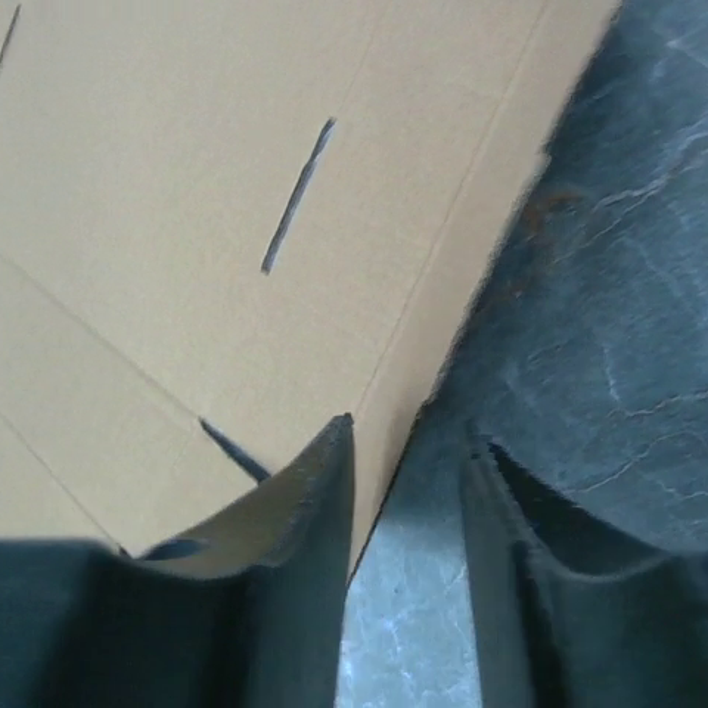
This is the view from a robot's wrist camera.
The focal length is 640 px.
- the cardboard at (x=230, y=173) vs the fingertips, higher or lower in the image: higher
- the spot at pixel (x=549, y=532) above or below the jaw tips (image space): below
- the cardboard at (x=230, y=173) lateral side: left
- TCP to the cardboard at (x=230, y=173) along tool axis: 13.2 cm
